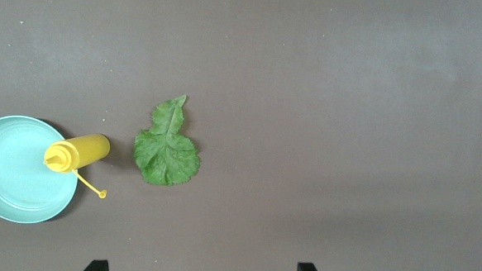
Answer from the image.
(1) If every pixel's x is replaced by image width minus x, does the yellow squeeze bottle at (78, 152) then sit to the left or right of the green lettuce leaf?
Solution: Right
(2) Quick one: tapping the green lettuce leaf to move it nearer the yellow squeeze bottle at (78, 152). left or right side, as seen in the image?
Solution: Right
